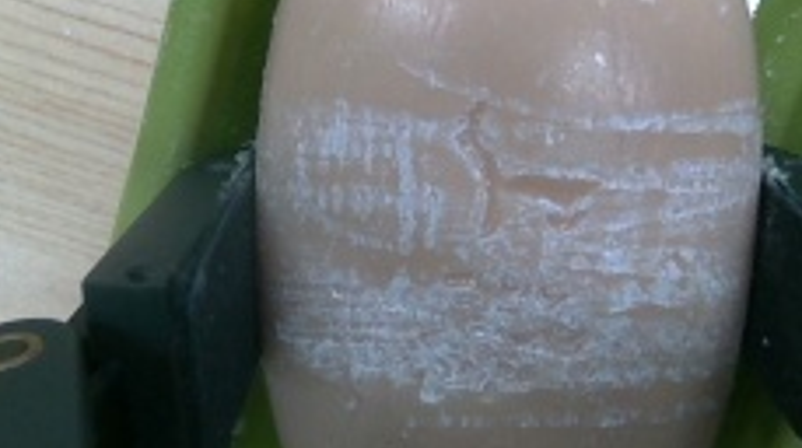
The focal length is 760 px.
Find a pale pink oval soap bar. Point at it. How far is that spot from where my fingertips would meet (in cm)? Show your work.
Where the fingertips would meet: pixel (510, 218), depth ≈ 11.2 cm
Pale pink oval soap bar: pixel (509, 134), depth ≈ 7.0 cm
Forward = object depth - fingertip depth = 7.0 - 11.2 = -4.2 cm
Right of the fingertips ≈ -0.3 cm
Down from the fingertips ≈ -1.0 cm
Distance = sqrt(forward^2 + right^2 + down^2) = sqrt((-4.2)^2 + (-0.3)^2 + (-1.0)^2) = 4.3 cm
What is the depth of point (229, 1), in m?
0.087
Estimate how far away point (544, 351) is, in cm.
7.6
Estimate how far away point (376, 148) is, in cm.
7.3
